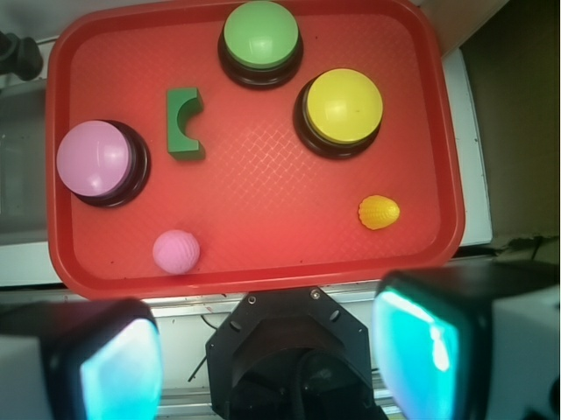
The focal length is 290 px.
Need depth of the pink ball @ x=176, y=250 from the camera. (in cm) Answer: 23.7 centimetres
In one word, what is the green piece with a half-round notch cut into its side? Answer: Block
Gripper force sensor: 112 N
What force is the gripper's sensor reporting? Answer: The gripper's force sensor reads 112 N.
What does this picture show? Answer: A red tray holds three round push buttons in green, yellow and pink, along with a green block with a curved notch, a small ridged pink ball and a small ridged yellow object, with a gripper at the bottom edge.
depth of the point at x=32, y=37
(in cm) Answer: 28.8 centimetres
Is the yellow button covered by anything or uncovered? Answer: uncovered
